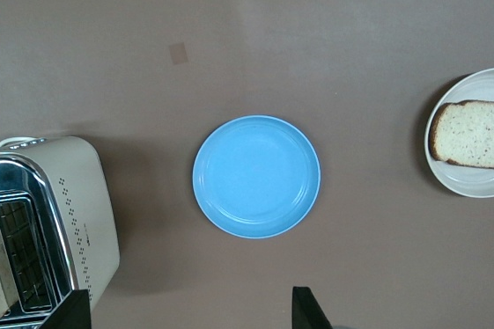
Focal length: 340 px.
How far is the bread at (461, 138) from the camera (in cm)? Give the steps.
Physical span ~ 9.8 cm
Edges: (461, 102), (461, 165)
Span in pixels = 165 - 102 = 63 px
Depth = focal length * physical span / span in pixels = 340 * 9.8 / 63 = 52.9 cm
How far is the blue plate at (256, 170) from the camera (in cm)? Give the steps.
Physical span ~ 19.8 cm
Edges: (193, 176), (320, 176)
Span in pixels = 320 - 193 = 127 px
Depth = focal length * physical span / span in pixels = 340 * 19.8 / 127 = 53.0 cm
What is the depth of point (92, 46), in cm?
51.8
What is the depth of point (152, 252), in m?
0.587
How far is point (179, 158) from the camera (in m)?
0.552
